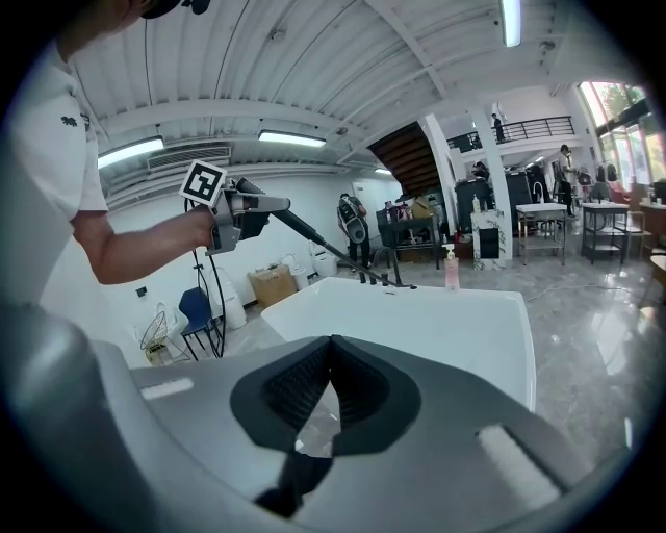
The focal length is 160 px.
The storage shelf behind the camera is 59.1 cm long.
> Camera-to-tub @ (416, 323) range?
2.1 ft
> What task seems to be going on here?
Working at a white bathtub with handheld grippers
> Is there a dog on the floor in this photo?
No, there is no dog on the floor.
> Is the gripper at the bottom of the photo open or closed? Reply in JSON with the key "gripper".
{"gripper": "closed"}
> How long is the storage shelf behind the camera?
The storage shelf behind the camera is 59.1 cm long.
